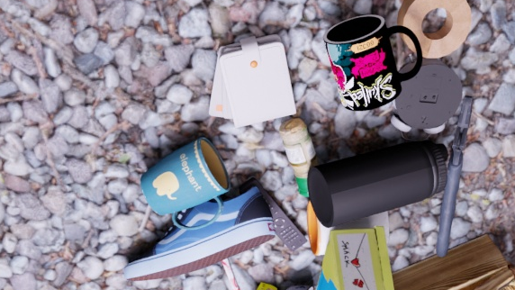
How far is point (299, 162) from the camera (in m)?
1.14
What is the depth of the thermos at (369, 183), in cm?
114.9
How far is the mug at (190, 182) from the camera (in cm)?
113.0
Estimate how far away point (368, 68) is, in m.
1.04
